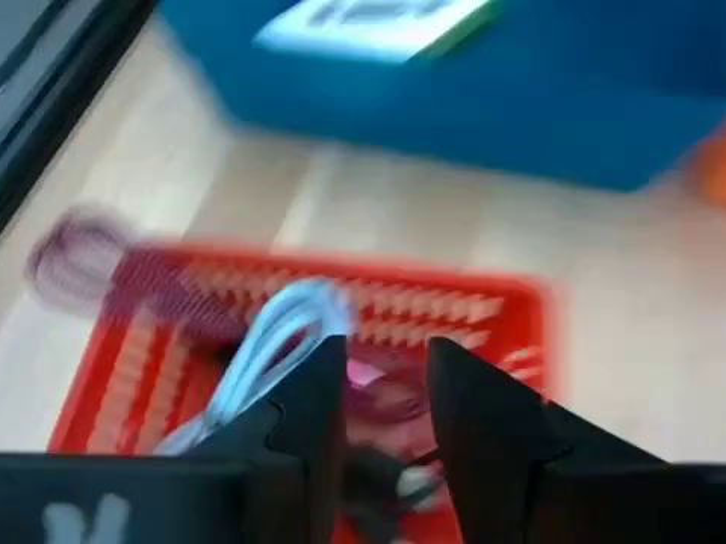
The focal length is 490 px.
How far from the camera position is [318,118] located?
0.250m

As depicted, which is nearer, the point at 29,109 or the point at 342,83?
the point at 342,83

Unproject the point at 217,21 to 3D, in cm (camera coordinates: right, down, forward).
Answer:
(-7.5, -12.9, 24.9)

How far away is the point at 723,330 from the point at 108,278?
0.243m

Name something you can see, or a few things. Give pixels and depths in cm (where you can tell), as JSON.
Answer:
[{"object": "white cable", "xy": [282, 327]}, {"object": "red bin", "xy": [515, 309], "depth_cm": 17.1}]

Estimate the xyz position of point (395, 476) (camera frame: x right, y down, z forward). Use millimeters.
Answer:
(11, 71, 170)

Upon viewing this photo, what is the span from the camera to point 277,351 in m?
0.168

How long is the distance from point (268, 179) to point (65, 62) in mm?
151

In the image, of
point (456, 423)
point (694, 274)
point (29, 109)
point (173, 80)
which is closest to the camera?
point (456, 423)

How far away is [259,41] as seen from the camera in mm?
213

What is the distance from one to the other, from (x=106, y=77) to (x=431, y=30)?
7.77 inches

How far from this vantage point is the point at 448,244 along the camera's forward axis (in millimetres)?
233

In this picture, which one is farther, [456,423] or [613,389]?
[613,389]

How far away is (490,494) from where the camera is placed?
75 mm

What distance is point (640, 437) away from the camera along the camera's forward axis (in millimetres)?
192

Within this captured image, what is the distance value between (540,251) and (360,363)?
0.326 feet

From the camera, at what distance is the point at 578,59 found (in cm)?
28.0

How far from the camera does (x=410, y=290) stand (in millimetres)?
176
